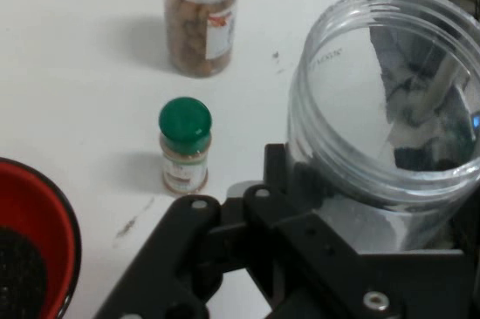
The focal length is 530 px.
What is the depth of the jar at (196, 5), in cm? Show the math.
Physical span ≈ 6.1 cm
Opposite edges: (164, 5), (235, 5)
Apparent span = 235 - 164 = 71 px
Distance from the camera = focal length × physical span / apparent span = 530 × 6.1 / 71 = 45.5 cm
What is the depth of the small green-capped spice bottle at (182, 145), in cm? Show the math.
Physical span ≈ 3.4 cm
Opposite edges: (161, 145), (209, 145)
Apparent span = 209 - 161 = 48 px
Distance from the camera = focal length × physical span / apparent span = 530 × 3.4 / 48 = 37.5 cm
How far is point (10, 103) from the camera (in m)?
0.46
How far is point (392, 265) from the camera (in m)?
0.12
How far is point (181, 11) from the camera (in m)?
0.44
